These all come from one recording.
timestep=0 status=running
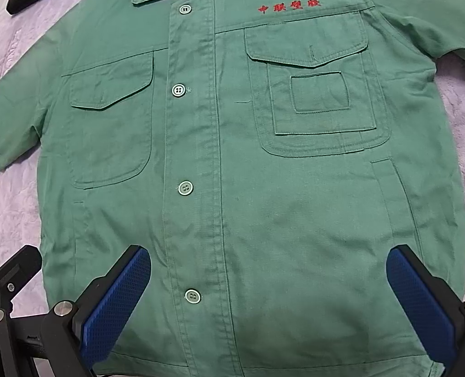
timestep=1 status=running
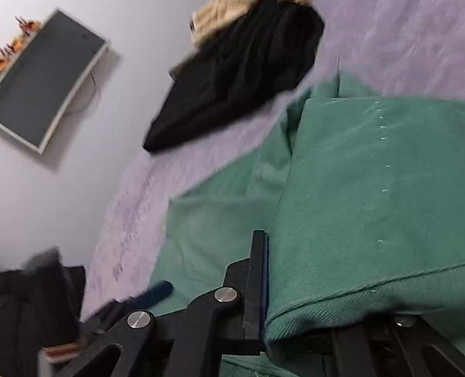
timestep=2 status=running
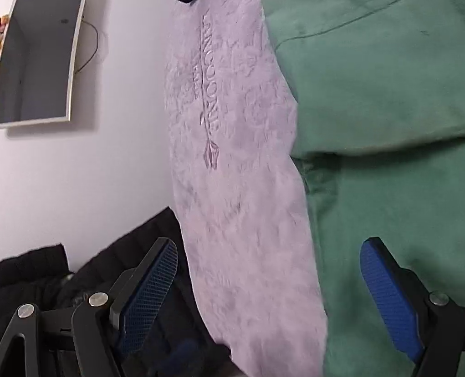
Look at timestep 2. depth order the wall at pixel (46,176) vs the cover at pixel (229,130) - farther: the wall
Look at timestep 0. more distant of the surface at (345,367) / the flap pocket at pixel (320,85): the flap pocket at pixel (320,85)
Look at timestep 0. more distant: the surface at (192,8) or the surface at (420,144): the surface at (192,8)
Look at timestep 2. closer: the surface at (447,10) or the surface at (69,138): the surface at (447,10)
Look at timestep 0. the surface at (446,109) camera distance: 17.9 centimetres
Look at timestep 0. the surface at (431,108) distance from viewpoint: 18.1 centimetres
